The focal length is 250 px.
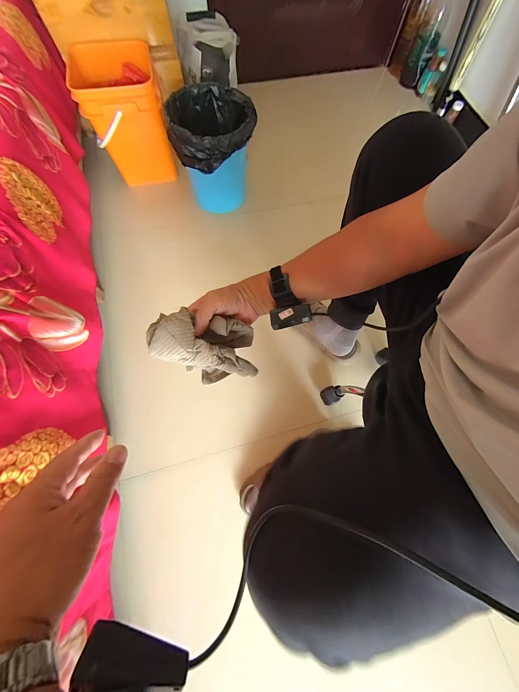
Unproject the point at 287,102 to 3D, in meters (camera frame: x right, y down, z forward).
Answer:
(0.146, -1.219, 1.182)

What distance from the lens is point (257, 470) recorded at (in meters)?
0.67

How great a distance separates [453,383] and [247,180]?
941 mm

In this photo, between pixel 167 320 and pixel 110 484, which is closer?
pixel 110 484

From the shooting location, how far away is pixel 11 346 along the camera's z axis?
0.42 meters

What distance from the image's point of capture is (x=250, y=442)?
2.294ft

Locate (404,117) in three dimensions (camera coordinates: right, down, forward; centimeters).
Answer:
(23.1, -36.3, 37.0)

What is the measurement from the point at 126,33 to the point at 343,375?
1247mm

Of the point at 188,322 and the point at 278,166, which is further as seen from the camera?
the point at 278,166

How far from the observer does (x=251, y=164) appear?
0.86m

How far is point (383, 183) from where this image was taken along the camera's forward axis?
0.45 metres

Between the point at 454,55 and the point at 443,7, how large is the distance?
18.0 cm

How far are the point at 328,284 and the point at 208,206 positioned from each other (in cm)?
88.2

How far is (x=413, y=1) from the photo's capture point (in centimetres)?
97.6

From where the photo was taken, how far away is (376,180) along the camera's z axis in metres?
0.45

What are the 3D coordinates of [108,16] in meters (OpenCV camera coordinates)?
(-0.436, -0.963, 0.701)

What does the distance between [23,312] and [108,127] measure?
2.299ft

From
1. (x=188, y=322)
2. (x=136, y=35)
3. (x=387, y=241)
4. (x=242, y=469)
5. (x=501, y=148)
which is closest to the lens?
(x=501, y=148)

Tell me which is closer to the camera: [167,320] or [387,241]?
[387,241]

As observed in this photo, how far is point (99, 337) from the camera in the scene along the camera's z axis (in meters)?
0.67

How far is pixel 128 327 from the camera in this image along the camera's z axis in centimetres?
94.9

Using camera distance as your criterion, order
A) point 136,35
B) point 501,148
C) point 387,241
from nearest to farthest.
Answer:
1. point 501,148
2. point 387,241
3. point 136,35

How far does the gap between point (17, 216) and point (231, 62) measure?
919 millimetres
